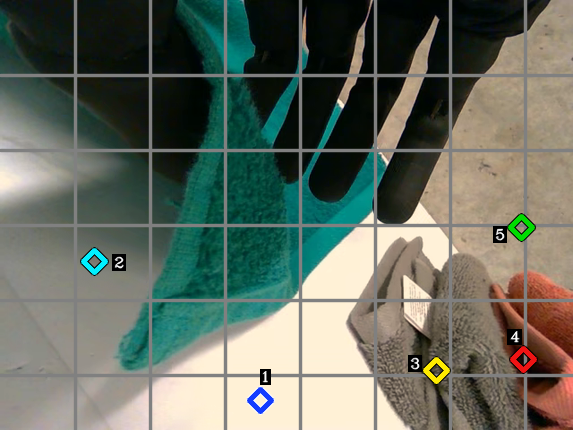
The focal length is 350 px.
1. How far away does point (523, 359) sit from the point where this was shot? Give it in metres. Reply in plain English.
It's roughly 0.231 m from the lens.
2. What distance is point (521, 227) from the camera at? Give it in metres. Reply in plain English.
That's 0.523 m.
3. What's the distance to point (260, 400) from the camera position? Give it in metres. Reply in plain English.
I'd estimate 0.159 m.
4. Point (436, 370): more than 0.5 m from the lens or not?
no
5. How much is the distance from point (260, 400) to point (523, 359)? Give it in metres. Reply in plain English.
The distance is about 0.185 m.
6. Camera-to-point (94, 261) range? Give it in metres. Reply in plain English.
It's about 0.140 m away.
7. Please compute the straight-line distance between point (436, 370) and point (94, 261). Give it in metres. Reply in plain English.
Around 0.194 m.
